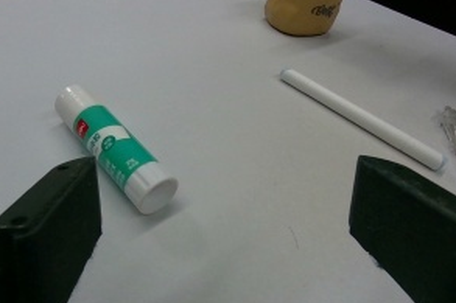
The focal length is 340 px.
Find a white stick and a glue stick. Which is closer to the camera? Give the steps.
White stick: at (355, 115), depth ≈ 27.2 cm
Glue stick: at (126, 162), depth ≈ 17.8 cm
Comparison: 17.8 < 27.2
Closer to the camera: glue stick
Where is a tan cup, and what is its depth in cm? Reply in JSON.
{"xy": [302, 3], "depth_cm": 36.7}
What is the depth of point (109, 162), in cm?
18.3
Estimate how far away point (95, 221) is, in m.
0.089
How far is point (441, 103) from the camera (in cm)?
32.6
